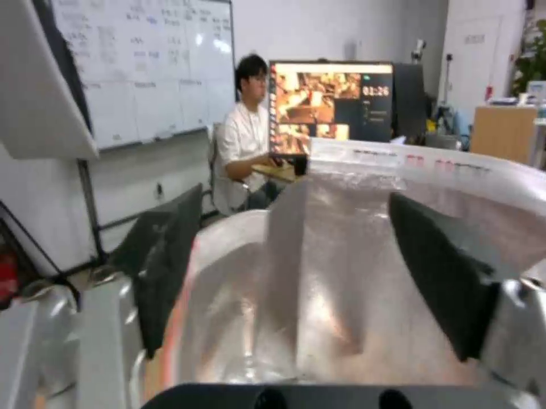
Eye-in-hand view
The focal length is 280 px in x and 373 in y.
- Report the depth difference of the whiteboard at <143, 68> with respect to the spot at <520, 243>. I need it in m. No need to be exact. Tell me briefly.
- Close to 2.3 m.
- Report the depth difference of the spot at <37, 243> with respect to the spot at <13, 109>. I need it in m. No need to be exact. Tell me briefly.
- Close to 1.0 m.
- Report the depth difference of the spot at <185, 158> with respect to the spot at <116, 29>. I need it in m. No need to be exact. Tell me briefly.
- Close to 0.8 m.
